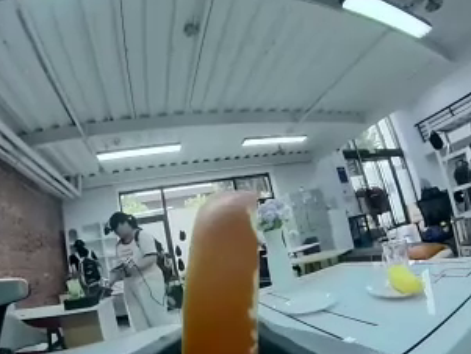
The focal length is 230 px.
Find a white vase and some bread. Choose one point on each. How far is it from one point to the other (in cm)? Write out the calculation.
White vase: pixel (279, 268), depth ~ 86.5 cm
Bread: pixel (221, 284), depth ~ 8.6 cm
Offset in the image plane ~ 29.4 cm
Depth offset = 86.5 - 8.6 = 77.9 cm
Straight-line distance = sqrt(offset in the image plane**2 + depth offset**2) = sqrt(29.4**2 + 77.9**2) = 83.3 cm
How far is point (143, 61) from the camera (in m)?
2.117
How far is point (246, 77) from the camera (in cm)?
268.1
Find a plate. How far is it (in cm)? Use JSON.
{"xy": [301, 304], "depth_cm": 63.3}
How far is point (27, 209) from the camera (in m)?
2.917
